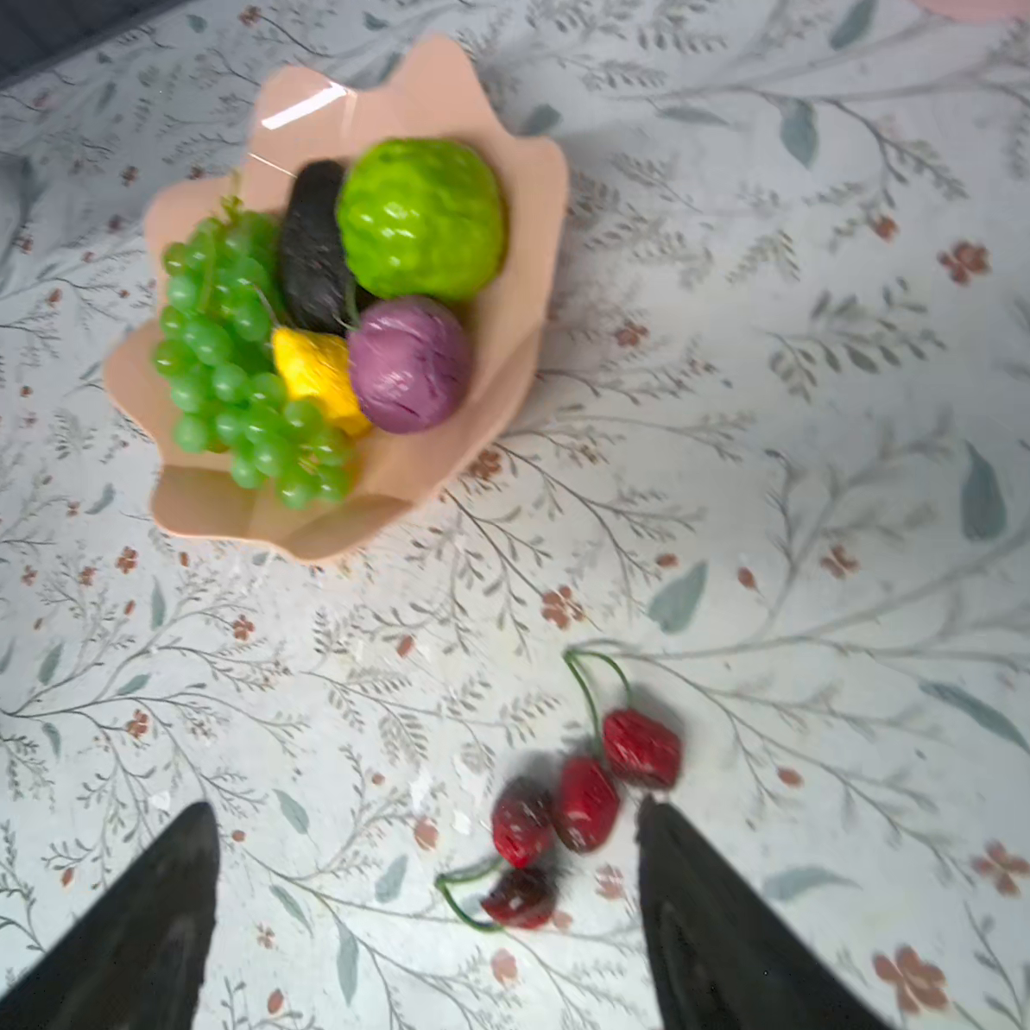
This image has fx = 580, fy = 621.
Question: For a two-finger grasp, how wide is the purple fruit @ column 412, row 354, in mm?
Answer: ~54 millimetres

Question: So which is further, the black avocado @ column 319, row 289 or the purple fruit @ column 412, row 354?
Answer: The black avocado

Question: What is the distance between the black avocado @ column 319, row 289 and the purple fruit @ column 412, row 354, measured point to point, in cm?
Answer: ~7.9 centimetres

